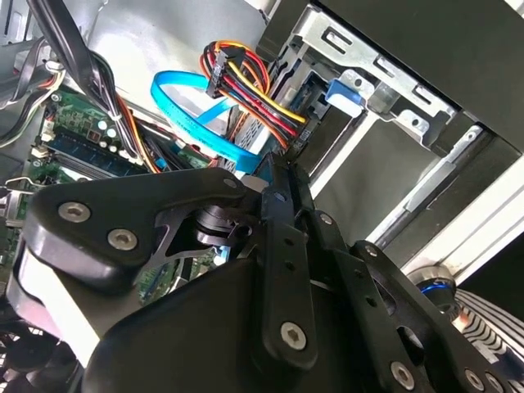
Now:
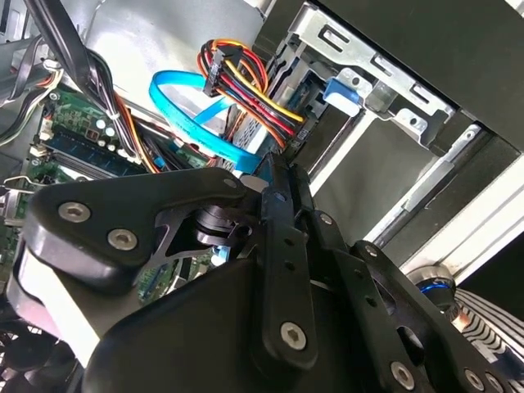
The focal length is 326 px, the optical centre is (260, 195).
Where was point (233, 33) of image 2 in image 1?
[234, 35]
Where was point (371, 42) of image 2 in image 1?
[373, 44]
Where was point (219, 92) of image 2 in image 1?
[221, 94]
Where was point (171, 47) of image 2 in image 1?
[172, 48]
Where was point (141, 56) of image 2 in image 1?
[142, 57]
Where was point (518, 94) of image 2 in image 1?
[520, 95]
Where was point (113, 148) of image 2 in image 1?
[114, 149]
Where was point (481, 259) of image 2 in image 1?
[482, 260]
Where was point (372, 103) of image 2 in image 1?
[375, 104]
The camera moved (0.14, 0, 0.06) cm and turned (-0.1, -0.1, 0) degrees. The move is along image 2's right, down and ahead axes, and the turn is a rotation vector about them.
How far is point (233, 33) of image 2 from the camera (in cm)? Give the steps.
In image 1: (234, 35)
Lens distortion: small
Corrected for the turn = (234, 35) rotated by (0.1, 0.1, 0) degrees = (235, 34)
Disparity in x = 235 - 233 = 2 px, too small to triangulate
Depth by eye ≈ 27.3 cm
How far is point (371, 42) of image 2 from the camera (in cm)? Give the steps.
In image 1: (373, 44)
Lens distortion: small
Corrected for the turn = (373, 44) rotated by (0.1, 0.1, 0) degrees = (374, 43)
Disparity in x = 374 - 371 = 3 px, too small to triangulate
Depth by eye ≈ 12.4 cm
